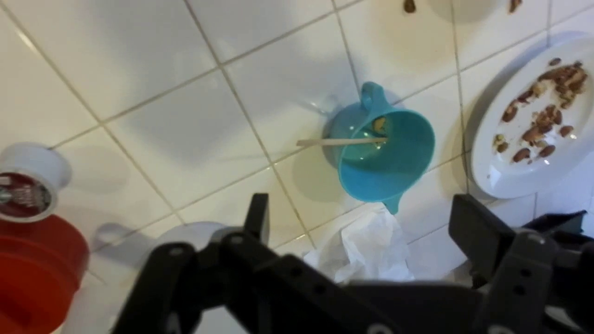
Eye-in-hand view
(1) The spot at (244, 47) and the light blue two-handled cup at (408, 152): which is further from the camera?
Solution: light blue two-handled cup at (408, 152)
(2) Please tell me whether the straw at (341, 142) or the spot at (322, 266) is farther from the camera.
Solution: spot at (322, 266)
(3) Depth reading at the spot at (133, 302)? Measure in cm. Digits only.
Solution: 8.7
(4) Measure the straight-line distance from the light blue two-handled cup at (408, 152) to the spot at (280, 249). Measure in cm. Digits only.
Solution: 19.2
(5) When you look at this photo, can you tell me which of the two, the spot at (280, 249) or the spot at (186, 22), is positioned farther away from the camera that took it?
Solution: spot at (280, 249)
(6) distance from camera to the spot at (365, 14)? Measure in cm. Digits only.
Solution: 30.3
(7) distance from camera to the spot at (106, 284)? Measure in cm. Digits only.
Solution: 37.4
